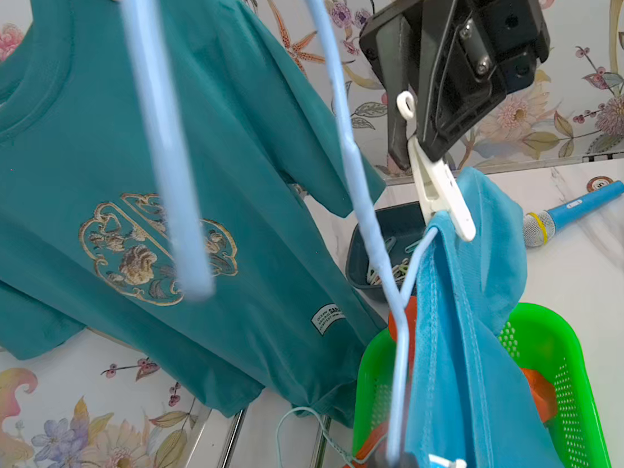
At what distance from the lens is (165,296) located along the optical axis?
47.8 cm

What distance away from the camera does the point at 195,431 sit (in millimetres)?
712

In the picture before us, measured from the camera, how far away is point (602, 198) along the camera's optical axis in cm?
51.1

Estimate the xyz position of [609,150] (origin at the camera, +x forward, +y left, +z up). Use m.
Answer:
(0.629, -0.566, 0.154)

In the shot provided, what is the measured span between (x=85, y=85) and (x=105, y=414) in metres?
0.478

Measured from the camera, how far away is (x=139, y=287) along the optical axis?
1.535ft

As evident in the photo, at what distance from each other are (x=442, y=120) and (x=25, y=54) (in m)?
0.304

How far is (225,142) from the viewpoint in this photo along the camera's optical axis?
1.159 ft

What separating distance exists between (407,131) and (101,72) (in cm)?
25.5

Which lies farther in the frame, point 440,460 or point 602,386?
point 602,386

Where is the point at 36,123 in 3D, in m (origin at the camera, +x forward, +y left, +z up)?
(0.357, 0.206, 0.078)

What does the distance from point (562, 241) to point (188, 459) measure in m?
0.709

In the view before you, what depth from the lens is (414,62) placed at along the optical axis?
7.90 inches

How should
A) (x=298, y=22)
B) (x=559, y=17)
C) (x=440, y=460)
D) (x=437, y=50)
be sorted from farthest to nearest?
(x=298, y=22) > (x=559, y=17) > (x=437, y=50) > (x=440, y=460)

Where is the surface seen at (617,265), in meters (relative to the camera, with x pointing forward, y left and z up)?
(0.459, -0.437, -0.041)

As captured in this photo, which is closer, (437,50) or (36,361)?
(437,50)

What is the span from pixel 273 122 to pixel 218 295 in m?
0.230

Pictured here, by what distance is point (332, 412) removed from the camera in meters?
0.523

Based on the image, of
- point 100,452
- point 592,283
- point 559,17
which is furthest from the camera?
point 100,452

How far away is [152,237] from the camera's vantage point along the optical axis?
0.439m

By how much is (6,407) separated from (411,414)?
60.7 cm

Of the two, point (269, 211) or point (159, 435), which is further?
point (159, 435)

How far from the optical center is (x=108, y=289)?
0.488m
